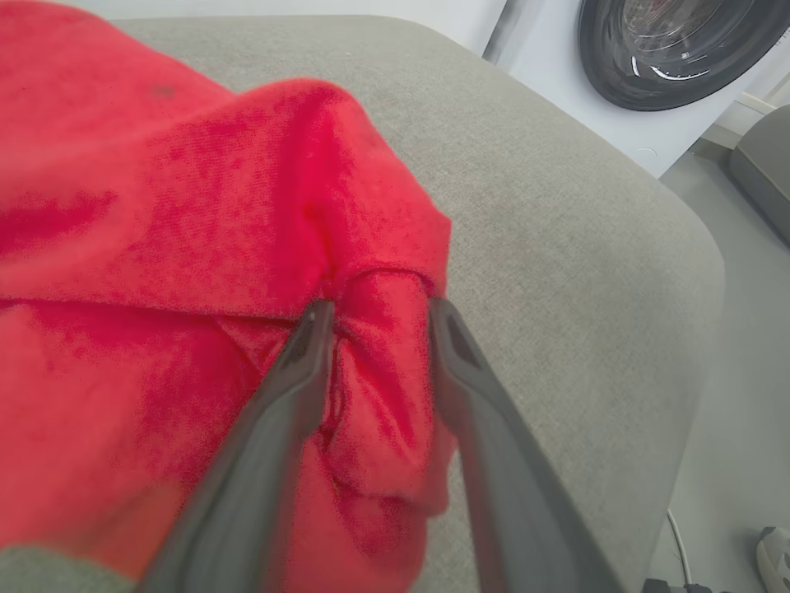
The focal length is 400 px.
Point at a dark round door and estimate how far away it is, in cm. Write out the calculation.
Pixel: (677, 49)
Edges: (578, 56), (764, 56)
Span in the image = 764 - 578 = 186 px
Real span ≈ 33.2 cm
Depth = focal length * real span / span in the image = 400 * 33.2 / 186 = 71.4 cm
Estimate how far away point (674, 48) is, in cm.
77.0
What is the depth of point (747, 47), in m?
0.698
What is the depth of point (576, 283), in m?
0.252
